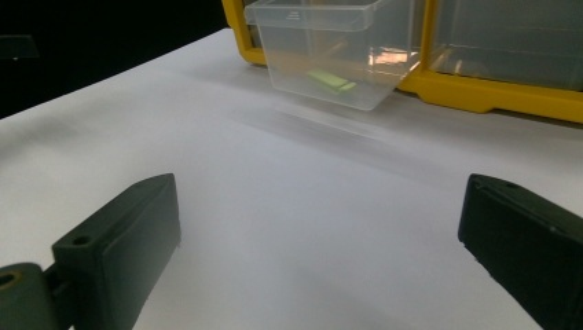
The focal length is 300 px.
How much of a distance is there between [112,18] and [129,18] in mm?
33

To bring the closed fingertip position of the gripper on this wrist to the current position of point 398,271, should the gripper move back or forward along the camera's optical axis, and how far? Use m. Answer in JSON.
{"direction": "forward", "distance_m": 0.044}

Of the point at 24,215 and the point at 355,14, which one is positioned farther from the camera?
the point at 24,215

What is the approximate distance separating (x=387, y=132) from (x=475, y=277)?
134 mm

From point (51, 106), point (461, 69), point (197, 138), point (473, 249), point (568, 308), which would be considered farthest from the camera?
point (51, 106)

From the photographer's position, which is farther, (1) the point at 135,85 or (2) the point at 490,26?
(1) the point at 135,85

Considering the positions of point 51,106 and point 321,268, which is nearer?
point 321,268

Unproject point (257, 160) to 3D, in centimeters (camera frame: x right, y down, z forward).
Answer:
(-2.7, -0.5, 25.3)

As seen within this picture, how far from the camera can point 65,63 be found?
21.41 inches

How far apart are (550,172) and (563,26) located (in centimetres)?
10.0

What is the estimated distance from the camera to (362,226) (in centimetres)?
18.3

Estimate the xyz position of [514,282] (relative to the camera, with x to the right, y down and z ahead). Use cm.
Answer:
(5.7, 2.9, 7.4)

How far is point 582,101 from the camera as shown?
0.205 meters

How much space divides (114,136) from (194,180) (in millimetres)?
150

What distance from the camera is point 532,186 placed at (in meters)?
0.183

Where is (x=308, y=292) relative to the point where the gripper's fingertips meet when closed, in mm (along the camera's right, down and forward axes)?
(1, 58, 44)

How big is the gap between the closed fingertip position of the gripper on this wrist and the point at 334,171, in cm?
11.6

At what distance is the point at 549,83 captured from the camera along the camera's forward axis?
22.0cm

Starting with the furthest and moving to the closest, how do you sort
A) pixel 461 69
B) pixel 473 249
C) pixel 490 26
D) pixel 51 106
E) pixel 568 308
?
pixel 51 106 → pixel 461 69 → pixel 490 26 → pixel 473 249 → pixel 568 308

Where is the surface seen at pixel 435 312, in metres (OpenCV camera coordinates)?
(0.068, 0.069, 0.138)

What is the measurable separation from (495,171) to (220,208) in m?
0.190

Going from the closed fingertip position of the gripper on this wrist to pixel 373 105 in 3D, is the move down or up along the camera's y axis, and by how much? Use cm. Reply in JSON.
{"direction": "up", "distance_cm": 5.6}

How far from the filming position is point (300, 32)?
0.234 m

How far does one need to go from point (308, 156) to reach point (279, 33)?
105mm

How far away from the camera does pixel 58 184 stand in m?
0.273

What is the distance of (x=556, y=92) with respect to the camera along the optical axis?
8.49 inches

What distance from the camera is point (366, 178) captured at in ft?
0.704
